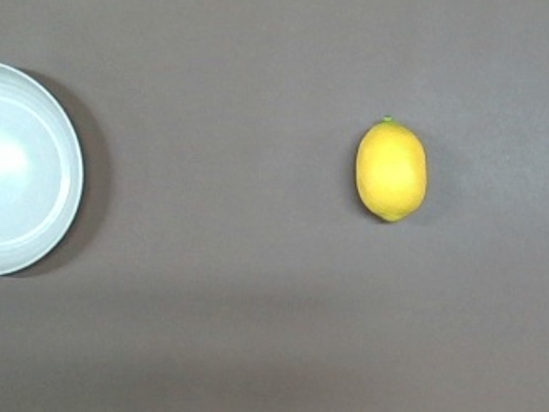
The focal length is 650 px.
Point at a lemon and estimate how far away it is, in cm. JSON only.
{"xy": [392, 171], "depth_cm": 55.2}
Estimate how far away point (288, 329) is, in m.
0.625
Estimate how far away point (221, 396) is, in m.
0.633
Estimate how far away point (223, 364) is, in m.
0.629
